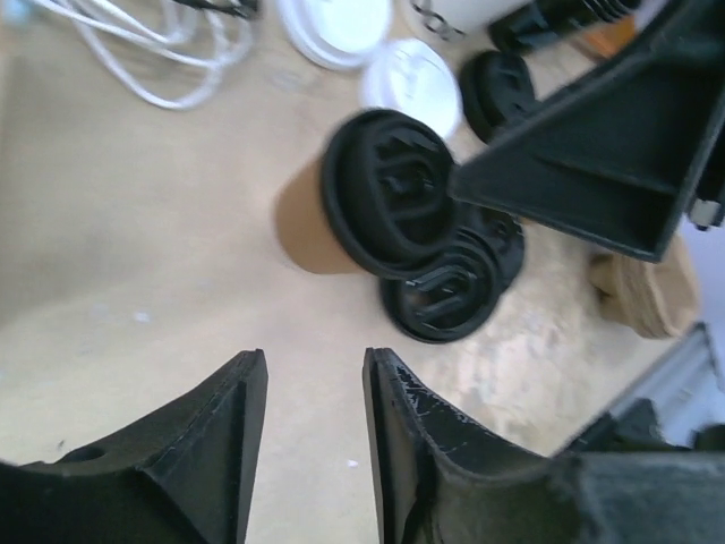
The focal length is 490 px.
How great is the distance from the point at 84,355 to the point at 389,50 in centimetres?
29.0

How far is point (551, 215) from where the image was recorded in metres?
0.182

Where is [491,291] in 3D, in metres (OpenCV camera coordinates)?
(0.088, 0.014, 0.340)

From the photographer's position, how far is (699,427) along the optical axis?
619mm

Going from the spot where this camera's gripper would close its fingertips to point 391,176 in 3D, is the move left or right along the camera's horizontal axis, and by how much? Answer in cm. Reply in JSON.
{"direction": "right", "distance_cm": 2.8}

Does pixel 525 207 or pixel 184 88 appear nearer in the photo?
pixel 525 207

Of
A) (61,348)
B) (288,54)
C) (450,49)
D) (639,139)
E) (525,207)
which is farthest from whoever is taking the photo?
(450,49)

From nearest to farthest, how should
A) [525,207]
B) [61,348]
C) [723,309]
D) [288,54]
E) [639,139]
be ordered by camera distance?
[639,139], [525,207], [61,348], [288,54], [723,309]

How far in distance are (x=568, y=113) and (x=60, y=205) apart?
236 mm

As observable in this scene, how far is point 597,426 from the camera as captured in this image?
1.619ft

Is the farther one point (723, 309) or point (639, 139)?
point (723, 309)

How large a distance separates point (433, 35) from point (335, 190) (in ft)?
0.859

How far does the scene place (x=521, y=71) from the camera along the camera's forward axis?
1.483 feet

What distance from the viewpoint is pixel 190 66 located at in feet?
0.955

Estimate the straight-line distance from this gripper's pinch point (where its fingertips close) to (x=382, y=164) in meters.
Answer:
0.116

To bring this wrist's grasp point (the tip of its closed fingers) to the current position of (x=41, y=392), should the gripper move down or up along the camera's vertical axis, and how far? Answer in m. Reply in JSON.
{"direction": "down", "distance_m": 0.031}

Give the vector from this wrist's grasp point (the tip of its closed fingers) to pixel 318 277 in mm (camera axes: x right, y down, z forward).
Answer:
(-16, -23, 178)

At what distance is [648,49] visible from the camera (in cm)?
14.5

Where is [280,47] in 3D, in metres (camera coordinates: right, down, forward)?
(-0.057, -0.155, 0.333)

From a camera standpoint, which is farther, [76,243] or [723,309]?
[723,309]

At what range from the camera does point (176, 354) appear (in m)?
0.264

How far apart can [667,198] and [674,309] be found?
1.334ft

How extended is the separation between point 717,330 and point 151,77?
73.0 cm

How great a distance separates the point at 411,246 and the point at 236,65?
178 mm

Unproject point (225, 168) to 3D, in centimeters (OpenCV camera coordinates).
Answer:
(-8.4, -6.4, 29.7)

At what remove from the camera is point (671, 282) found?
51.7cm

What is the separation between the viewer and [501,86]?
0.432m
